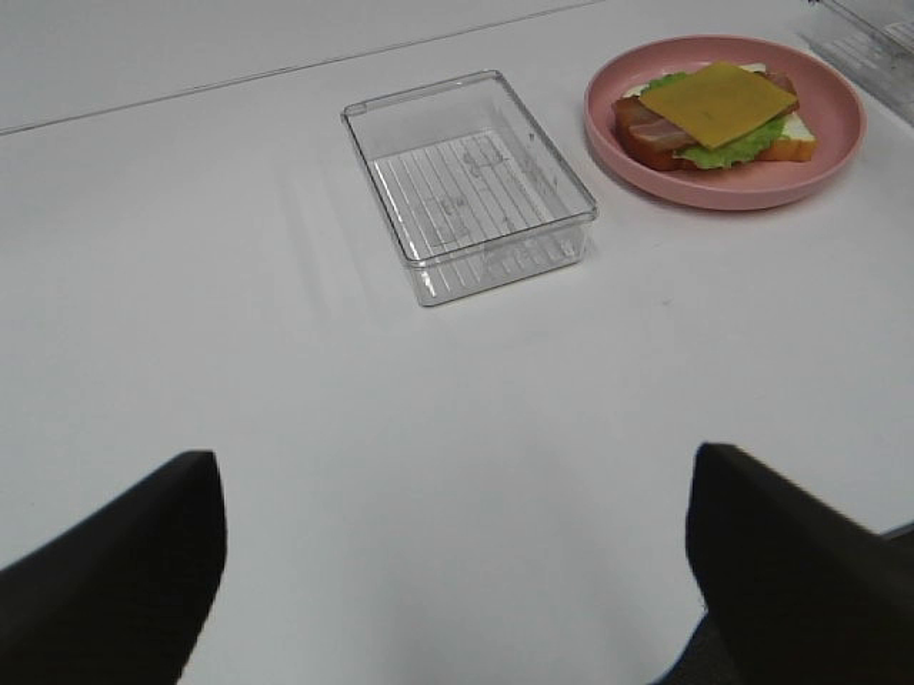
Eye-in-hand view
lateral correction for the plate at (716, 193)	right
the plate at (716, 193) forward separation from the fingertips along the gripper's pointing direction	39 centimetres
